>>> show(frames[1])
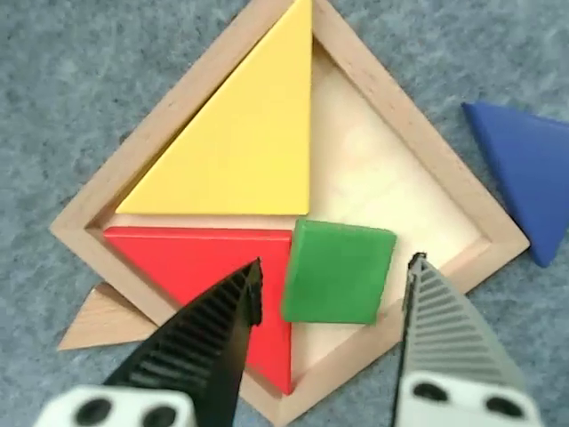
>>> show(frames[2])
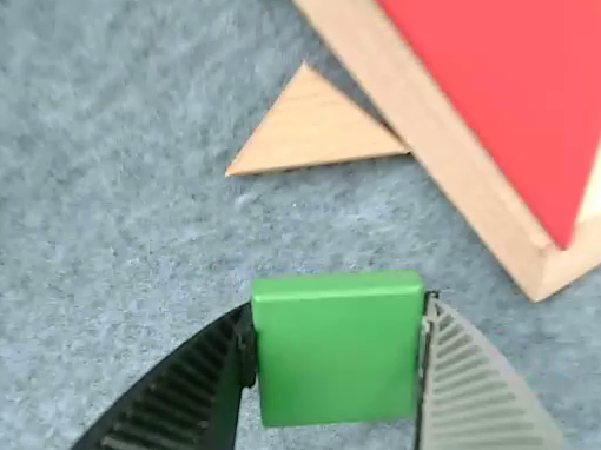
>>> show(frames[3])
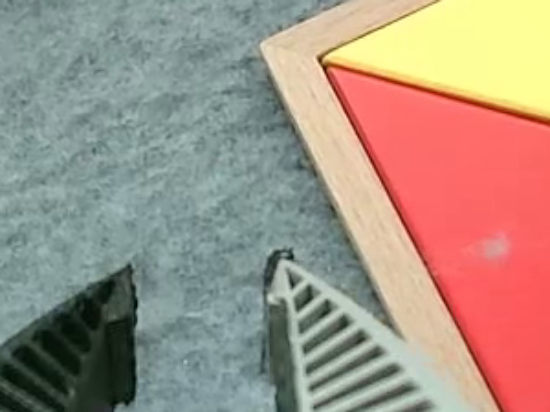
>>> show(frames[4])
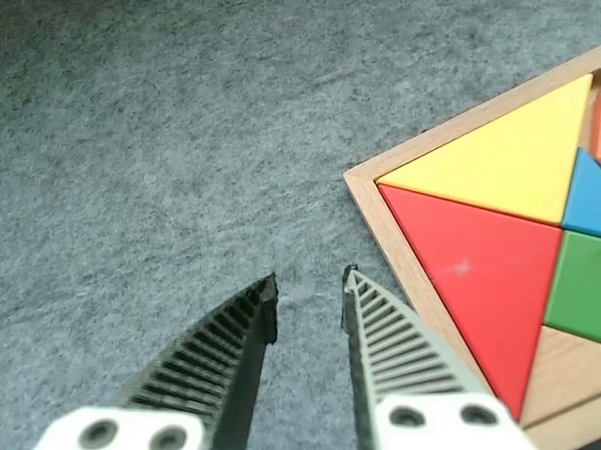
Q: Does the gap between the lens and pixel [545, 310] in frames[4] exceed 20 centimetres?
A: no
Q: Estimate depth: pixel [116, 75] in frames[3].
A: approximately 19.7 centimetres
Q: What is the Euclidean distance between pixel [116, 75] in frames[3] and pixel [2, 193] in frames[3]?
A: approximately 3.9 centimetres
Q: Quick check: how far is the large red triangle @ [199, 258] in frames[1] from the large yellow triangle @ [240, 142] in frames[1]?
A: approximately 4.5 centimetres
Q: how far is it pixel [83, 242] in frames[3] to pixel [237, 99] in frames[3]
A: approximately 4.8 centimetres
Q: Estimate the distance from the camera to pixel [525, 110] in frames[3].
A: approximately 16.9 centimetres
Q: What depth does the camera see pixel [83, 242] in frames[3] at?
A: approximately 18.4 centimetres
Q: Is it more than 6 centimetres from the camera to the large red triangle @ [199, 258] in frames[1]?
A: yes
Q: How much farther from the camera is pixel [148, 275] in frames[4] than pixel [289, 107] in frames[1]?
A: 6.8 centimetres
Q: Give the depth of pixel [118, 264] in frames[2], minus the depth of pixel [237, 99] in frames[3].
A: -2.8 centimetres
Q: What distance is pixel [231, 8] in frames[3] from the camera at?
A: approximately 19.9 centimetres
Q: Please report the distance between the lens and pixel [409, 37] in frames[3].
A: approximately 17.9 centimetres
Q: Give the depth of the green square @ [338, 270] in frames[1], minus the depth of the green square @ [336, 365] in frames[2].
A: 2.2 centimetres
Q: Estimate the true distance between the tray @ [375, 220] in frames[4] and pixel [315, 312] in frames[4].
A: approximately 4.4 centimetres
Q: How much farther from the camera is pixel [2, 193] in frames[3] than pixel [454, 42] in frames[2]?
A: 6.6 centimetres
